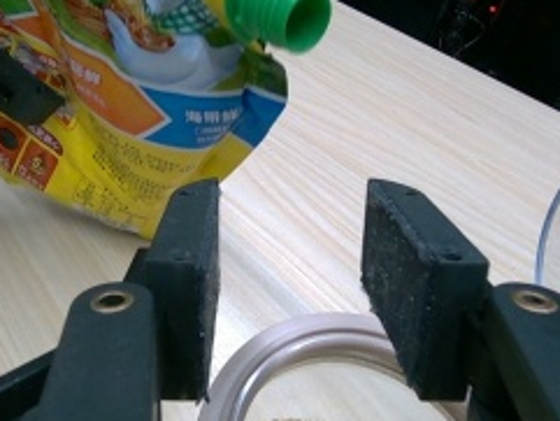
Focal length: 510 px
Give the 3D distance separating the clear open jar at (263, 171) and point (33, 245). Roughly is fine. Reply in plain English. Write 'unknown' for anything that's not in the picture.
unknown
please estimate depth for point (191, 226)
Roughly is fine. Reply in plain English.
Close to 82 millimeters.
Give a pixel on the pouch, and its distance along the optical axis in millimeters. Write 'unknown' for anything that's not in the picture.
(108, 73), 180 millimeters
